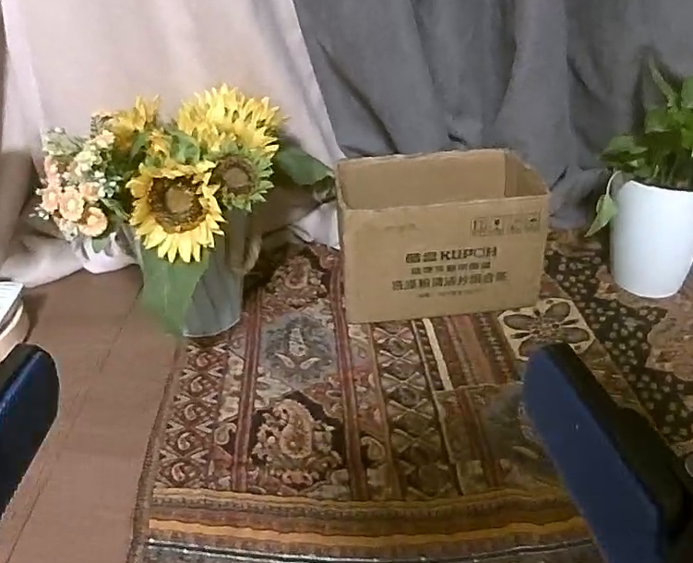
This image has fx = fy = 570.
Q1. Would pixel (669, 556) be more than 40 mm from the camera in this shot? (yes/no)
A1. yes

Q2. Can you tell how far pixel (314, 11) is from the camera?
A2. 656 mm

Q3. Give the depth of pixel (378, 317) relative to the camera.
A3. 659 mm

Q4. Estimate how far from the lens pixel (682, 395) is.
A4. 509 mm

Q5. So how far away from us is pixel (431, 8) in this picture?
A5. 606 mm

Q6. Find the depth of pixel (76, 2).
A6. 558 mm

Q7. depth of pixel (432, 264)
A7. 621 mm

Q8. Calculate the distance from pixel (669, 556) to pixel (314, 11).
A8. 707 mm

